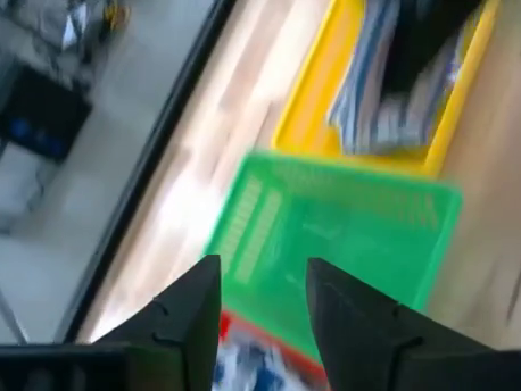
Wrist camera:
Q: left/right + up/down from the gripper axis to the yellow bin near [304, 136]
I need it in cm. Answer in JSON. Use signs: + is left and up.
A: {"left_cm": -4.6, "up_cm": 0.9}
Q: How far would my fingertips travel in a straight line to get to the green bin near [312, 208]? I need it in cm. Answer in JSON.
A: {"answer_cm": 19.5}
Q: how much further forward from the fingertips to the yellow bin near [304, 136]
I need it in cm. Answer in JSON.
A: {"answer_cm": 19.3}
